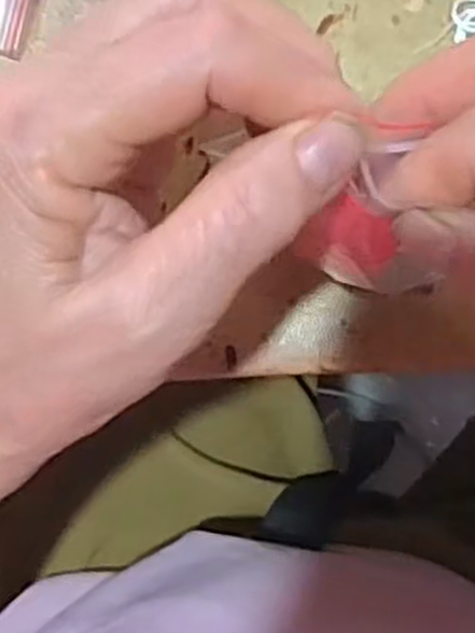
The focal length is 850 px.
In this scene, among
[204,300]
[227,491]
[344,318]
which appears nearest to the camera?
[204,300]

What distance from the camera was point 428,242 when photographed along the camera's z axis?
0.611ft

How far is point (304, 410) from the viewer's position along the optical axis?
1.513 feet

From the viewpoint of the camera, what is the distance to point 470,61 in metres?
0.181

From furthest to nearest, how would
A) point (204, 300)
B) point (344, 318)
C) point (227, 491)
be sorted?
point (227, 491) → point (344, 318) → point (204, 300)

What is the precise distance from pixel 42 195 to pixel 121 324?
0.100 ft

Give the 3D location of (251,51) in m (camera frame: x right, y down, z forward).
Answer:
(0.003, -0.052, 0.167)

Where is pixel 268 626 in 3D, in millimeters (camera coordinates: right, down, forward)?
(12, 116, 316)

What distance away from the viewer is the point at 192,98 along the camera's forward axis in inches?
6.58

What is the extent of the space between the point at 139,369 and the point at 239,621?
0.561 feet

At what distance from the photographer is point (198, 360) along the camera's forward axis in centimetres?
28.4

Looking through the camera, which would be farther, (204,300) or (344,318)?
(344,318)

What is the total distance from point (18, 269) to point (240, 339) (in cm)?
11.6

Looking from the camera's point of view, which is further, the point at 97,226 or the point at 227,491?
the point at 227,491

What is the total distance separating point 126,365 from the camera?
0.180 meters

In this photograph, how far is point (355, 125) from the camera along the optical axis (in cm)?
17.3

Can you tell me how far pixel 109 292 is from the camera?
0.173 metres

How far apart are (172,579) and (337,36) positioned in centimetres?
21.7

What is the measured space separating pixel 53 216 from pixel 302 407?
29.8 centimetres

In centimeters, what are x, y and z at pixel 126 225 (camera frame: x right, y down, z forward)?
(-2.4, -2.0, 18.6)

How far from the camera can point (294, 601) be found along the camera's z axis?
0.333 metres

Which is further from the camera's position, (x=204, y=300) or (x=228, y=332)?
(x=228, y=332)
